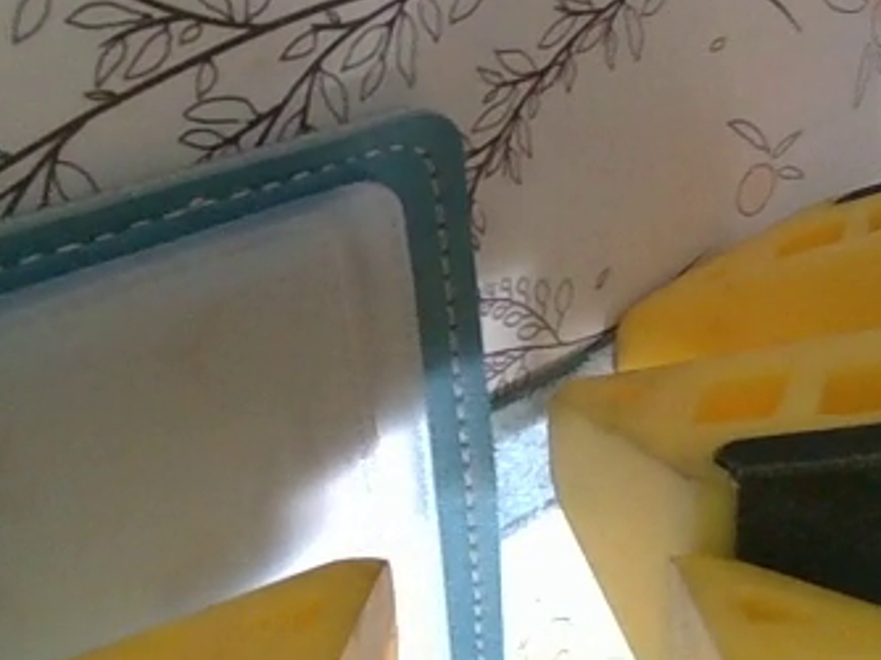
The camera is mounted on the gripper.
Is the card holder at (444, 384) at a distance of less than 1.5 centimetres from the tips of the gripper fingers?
No.
